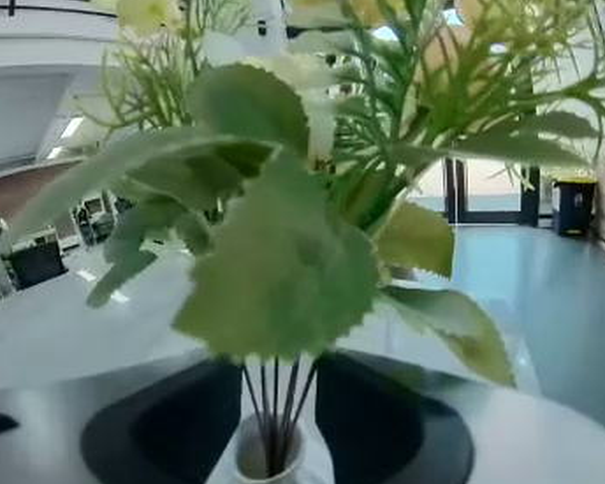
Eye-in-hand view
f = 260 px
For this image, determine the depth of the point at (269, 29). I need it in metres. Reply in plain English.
The distance from the camera to the point at (269, 29) comes out to 2.88 meters.
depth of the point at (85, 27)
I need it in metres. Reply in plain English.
The point at (85, 27) is at a depth of 1.77 meters.
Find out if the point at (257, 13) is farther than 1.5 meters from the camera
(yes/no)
yes
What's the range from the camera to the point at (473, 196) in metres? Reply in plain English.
The point at (473, 196) lies at roughly 2.77 meters from the camera.
